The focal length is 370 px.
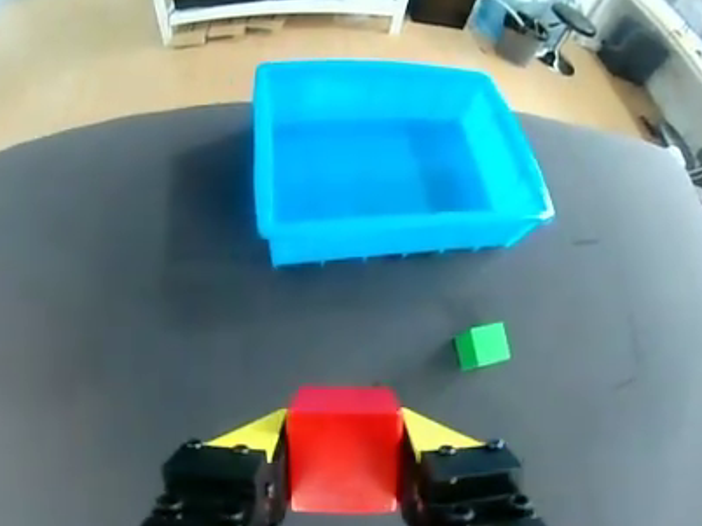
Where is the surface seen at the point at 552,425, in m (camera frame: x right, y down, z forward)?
(0.179, 0.141, 0.266)

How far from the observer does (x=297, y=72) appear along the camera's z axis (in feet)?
0.926

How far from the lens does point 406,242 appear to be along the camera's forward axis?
27.5cm

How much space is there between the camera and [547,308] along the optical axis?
309mm

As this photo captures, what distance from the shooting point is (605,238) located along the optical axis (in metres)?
0.357

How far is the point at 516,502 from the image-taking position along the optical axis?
0.064m

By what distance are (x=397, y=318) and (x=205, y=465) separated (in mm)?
222

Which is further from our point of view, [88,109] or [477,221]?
[88,109]

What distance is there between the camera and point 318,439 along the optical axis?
3.58 inches

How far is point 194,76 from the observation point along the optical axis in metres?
1.289

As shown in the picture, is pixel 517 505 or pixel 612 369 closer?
pixel 517 505

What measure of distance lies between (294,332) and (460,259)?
0.154 m

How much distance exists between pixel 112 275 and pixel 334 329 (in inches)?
7.61

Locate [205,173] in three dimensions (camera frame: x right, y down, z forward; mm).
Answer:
(-133, -83, 312)

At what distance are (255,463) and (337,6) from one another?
1.794 meters

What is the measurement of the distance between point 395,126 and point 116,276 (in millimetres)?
298

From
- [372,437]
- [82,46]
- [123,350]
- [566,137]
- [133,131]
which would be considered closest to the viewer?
[372,437]

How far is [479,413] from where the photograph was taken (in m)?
0.263

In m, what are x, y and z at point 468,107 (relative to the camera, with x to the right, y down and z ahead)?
(0.124, -0.164, 0.350)

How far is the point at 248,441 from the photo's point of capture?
8.8cm

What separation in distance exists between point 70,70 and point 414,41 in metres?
1.743

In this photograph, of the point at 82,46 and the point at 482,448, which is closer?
the point at 482,448

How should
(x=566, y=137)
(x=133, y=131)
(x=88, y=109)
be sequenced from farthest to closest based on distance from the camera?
(x=88, y=109) > (x=566, y=137) > (x=133, y=131)
